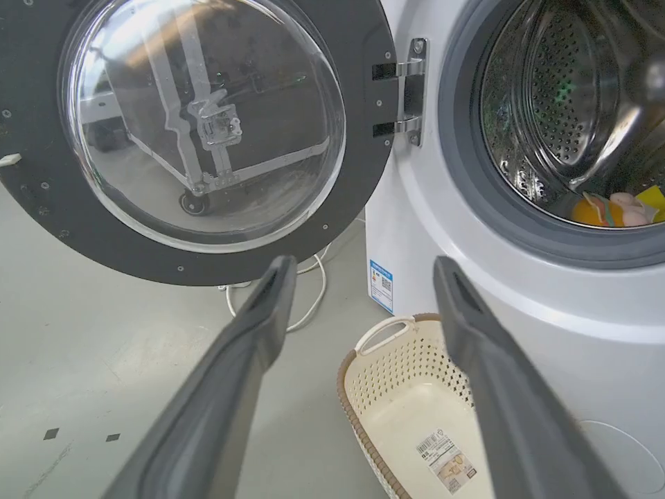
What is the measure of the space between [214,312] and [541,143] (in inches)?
33.10

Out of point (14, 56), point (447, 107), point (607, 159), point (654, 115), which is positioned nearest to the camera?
point (14, 56)

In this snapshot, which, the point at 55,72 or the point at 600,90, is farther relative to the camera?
the point at 600,90

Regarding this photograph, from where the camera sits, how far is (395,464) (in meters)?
0.515

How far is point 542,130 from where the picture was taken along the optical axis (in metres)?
0.680

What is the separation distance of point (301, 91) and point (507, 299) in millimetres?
379

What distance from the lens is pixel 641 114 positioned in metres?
0.540

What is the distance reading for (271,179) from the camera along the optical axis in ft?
1.276

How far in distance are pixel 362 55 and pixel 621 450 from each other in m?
0.596

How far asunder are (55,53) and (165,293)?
686mm

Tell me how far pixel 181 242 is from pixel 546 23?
750 mm

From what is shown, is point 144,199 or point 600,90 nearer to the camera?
point 144,199

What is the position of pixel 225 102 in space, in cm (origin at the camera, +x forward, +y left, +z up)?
(34.5, 10.7, 14.8)

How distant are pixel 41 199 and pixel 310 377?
0.498m

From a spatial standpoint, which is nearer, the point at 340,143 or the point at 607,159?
the point at 340,143

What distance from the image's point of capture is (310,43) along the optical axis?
0.323 metres

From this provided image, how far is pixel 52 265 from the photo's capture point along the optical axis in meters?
1.058

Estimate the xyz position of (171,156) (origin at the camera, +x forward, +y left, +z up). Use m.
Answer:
(0.359, 0.166, 0.097)

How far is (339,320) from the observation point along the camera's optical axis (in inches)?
30.61

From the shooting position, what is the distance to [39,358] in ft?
2.491

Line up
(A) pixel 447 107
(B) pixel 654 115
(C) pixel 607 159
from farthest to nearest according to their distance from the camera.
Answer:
(C) pixel 607 159 → (B) pixel 654 115 → (A) pixel 447 107

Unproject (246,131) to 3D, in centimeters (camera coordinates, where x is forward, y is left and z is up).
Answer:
(36.1, 9.0, 12.4)

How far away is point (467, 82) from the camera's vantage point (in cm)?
41.9
